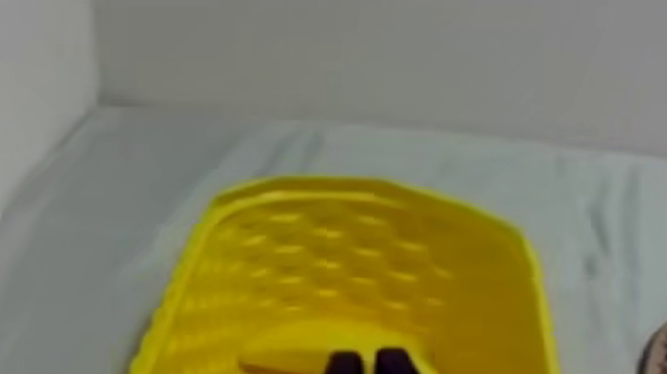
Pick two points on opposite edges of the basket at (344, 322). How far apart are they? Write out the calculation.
Physical size ~ 20.9 cm
Edge pixels: (137, 345), (551, 323)
Size in pixels = sqrt((551 - 137)**2 + (345 - 323)**2) = 415 px
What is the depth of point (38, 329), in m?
0.44
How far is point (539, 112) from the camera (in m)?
0.71
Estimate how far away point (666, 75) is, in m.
0.67
